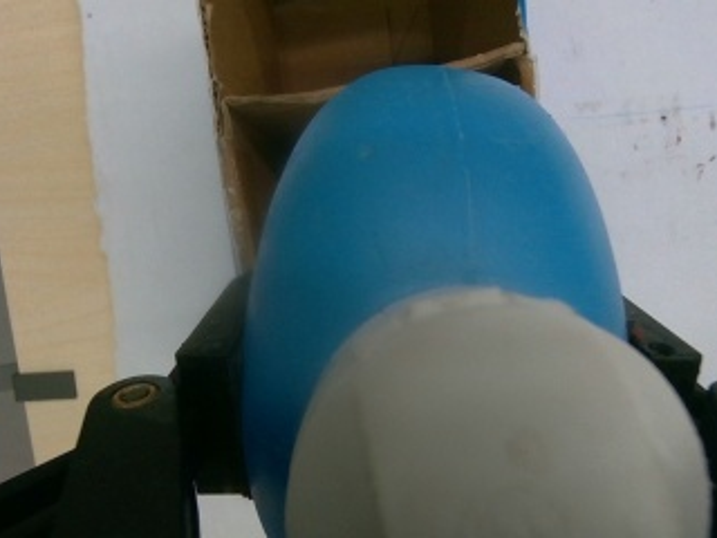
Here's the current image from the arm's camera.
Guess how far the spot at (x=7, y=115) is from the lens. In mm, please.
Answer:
331 mm
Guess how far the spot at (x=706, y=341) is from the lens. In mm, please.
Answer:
324 mm
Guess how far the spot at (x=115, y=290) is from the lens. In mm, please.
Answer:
335 mm
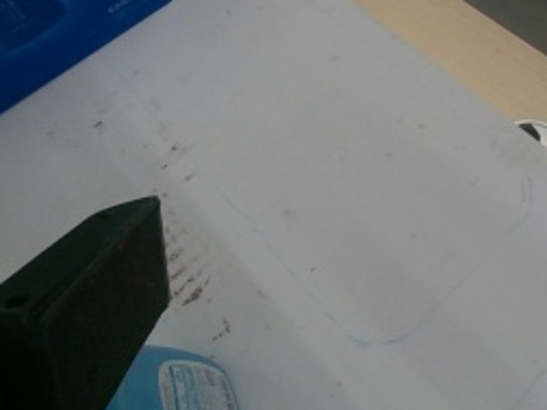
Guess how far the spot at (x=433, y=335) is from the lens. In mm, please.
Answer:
297 mm
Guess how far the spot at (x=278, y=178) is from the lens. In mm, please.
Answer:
367 mm
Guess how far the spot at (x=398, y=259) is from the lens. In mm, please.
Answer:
322 mm
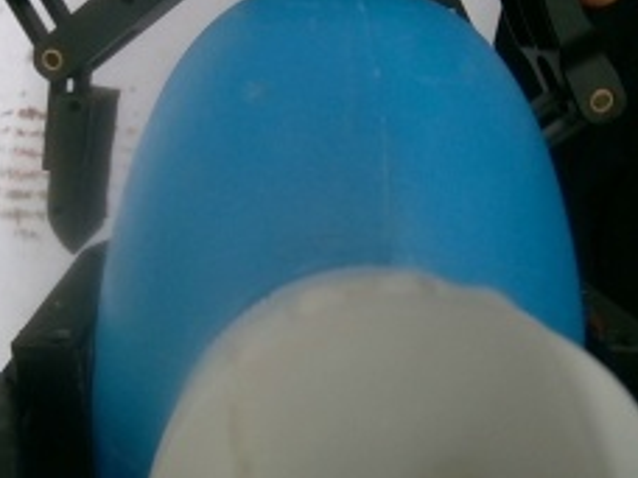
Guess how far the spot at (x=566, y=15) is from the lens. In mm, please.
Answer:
147 mm
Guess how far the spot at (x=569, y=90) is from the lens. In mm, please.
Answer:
151 mm
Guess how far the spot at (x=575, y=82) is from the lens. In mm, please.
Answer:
150 mm
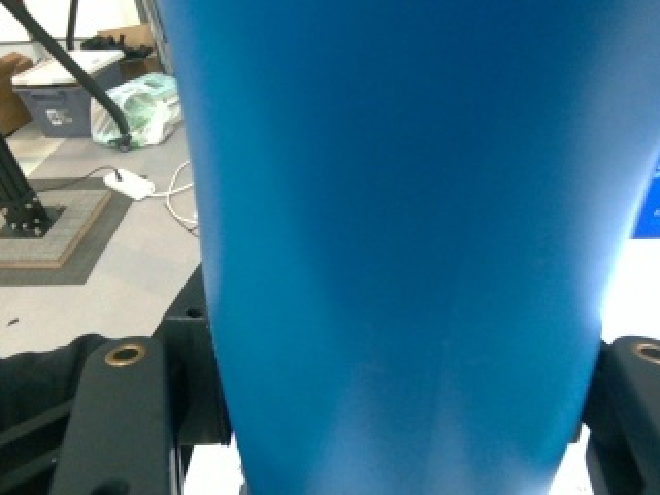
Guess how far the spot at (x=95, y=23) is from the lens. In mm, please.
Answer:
3427 mm
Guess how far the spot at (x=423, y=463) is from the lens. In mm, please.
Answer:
60 mm
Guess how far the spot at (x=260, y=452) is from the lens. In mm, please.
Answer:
69 mm
